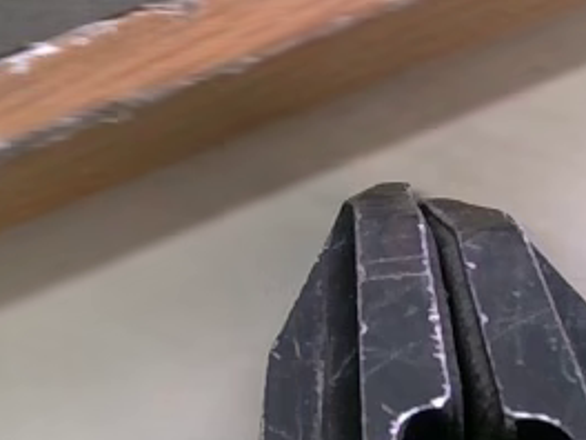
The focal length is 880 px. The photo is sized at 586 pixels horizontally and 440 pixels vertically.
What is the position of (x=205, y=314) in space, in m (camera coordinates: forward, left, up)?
(0.113, 0.011, -0.012)

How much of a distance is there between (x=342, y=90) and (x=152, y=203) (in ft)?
0.097

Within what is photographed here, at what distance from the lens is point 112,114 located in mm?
96

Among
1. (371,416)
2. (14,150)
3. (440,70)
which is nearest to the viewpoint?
(371,416)

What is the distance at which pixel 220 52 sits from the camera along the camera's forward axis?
97 millimetres

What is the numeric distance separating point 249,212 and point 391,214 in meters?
0.030

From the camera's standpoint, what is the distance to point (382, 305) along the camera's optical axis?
73 mm

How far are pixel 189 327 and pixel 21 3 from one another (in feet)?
0.143

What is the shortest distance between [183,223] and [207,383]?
21 millimetres

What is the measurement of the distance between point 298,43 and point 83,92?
0.024m

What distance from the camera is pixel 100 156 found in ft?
0.344

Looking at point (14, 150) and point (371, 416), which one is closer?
point (371, 416)

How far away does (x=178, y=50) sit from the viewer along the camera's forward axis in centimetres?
9.7

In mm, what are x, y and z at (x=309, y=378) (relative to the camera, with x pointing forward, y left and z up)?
(71, -1, -13)

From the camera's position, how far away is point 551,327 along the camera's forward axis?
0.070 metres

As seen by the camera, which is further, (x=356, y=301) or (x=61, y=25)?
(x=61, y=25)

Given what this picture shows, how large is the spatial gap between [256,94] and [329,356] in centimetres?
4.7

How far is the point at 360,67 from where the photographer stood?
0.369 feet

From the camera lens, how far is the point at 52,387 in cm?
11.0

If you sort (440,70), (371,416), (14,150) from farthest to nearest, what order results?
(440,70), (14,150), (371,416)

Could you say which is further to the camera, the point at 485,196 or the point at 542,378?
the point at 485,196

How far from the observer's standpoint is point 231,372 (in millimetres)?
110

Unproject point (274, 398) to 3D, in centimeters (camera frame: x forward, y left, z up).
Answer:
(7.0, 0.1, -1.4)
